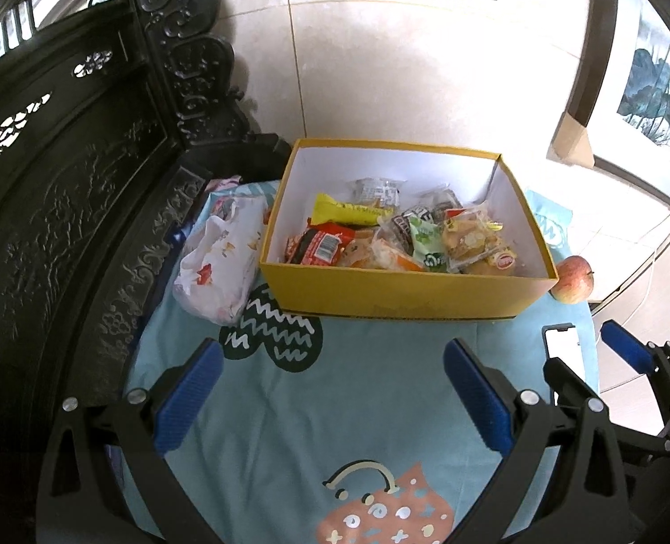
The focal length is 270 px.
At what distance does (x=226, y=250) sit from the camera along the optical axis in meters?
0.340

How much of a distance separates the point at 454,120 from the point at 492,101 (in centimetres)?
8.0

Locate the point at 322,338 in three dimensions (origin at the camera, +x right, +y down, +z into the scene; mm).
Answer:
(-16, 82, 335)

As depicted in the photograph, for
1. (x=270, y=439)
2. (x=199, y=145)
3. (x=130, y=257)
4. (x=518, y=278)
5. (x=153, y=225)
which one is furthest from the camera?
(x=199, y=145)

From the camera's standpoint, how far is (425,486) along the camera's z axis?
0.750 ft

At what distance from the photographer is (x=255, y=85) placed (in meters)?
0.368

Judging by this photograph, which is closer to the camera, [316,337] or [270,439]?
[270,439]

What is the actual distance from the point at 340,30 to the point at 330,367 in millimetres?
462

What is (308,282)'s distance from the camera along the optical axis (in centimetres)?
27.0

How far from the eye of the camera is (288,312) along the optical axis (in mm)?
348

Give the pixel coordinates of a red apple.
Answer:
(573, 280)

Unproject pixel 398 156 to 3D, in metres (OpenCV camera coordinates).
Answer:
(0.096, -0.172, 0.377)

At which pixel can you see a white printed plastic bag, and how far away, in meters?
(221, 260), 0.332 meters

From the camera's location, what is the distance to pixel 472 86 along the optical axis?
0.319 meters

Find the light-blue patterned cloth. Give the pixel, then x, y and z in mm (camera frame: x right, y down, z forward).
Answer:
(297,406), at (-43, 157, 290)

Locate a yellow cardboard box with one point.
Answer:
(390, 298)

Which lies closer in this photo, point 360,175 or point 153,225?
point 153,225

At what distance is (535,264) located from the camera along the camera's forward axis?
0.273 meters

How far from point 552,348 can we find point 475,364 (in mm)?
345

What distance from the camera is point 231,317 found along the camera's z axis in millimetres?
329

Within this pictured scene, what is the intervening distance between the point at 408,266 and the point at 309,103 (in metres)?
0.324

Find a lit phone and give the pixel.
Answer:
(566,349)
